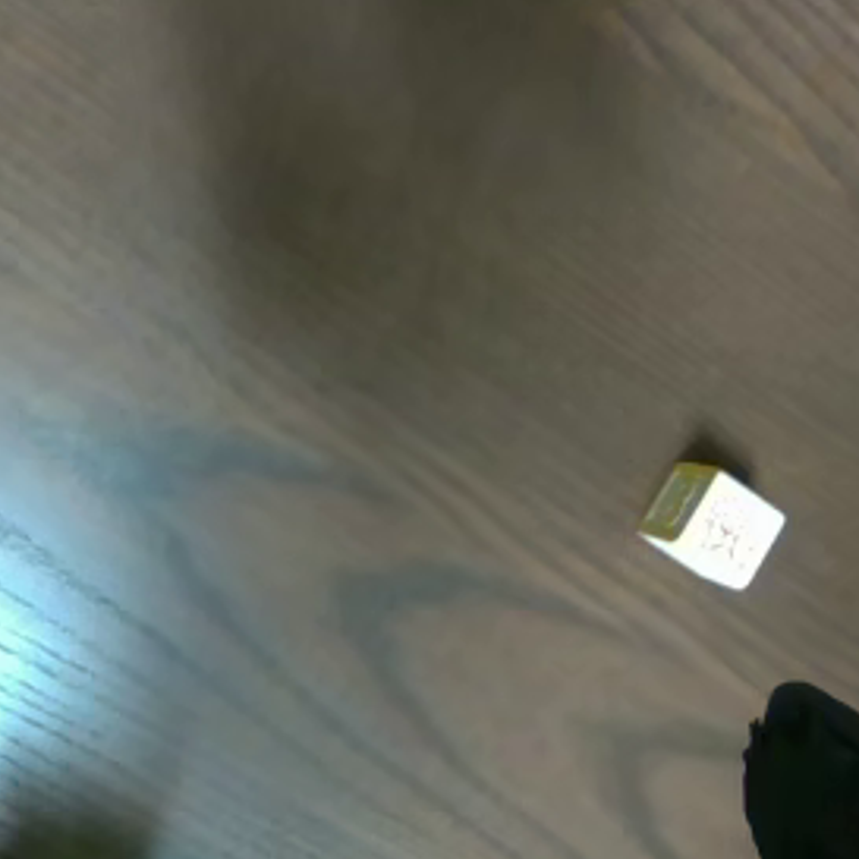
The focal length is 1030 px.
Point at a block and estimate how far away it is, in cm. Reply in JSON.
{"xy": [709, 523], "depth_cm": 34.0}
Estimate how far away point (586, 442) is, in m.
0.363
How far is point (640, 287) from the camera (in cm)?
36.7
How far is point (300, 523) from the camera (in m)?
0.344
